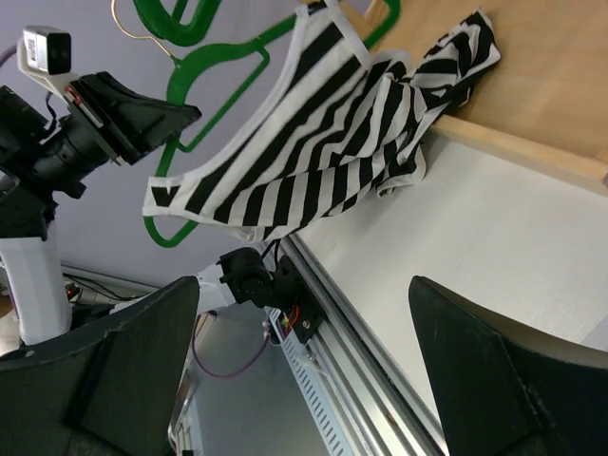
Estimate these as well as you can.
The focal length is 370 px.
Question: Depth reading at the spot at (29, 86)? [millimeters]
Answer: around 608 mm

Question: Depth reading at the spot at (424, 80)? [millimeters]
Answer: around 469 mm

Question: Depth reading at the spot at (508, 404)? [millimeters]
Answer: around 76 mm

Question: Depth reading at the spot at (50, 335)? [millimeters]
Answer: around 512 mm

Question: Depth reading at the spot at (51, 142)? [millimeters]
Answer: around 426 mm

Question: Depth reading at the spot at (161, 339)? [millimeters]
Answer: around 110 mm

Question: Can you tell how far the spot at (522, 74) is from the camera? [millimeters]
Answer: around 447 mm

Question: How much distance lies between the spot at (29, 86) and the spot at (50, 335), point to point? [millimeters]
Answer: around 410 mm

